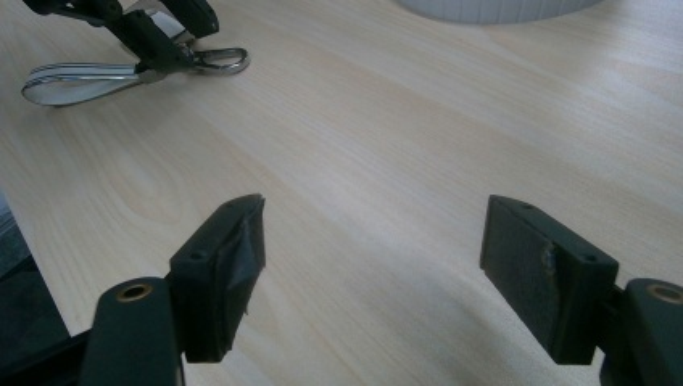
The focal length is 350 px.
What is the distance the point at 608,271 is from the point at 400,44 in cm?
17.6

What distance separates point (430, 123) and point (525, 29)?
8.4 cm

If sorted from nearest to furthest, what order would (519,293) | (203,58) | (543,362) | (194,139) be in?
(519,293), (543,362), (194,139), (203,58)

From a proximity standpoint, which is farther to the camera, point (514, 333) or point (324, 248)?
point (324, 248)

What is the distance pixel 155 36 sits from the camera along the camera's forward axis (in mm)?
205

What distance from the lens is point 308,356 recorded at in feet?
0.425

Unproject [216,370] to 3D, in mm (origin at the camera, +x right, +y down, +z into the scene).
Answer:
(-47, 68, 133)

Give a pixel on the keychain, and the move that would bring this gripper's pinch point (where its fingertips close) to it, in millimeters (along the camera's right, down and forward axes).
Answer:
(81, 81), offset (-187, -83, 126)

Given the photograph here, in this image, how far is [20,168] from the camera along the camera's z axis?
217mm

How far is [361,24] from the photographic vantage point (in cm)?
22.4

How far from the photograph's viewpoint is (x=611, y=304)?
0.066 meters

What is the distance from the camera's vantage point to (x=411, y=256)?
0.464 feet

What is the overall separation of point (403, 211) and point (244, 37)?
6.86 inches

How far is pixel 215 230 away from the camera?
7.6 cm

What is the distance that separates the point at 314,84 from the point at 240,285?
15.0 cm

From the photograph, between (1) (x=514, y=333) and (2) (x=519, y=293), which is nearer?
(2) (x=519, y=293)

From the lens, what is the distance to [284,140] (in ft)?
0.611

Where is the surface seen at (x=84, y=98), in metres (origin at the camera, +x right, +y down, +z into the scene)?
(-0.176, -0.065, 0.239)
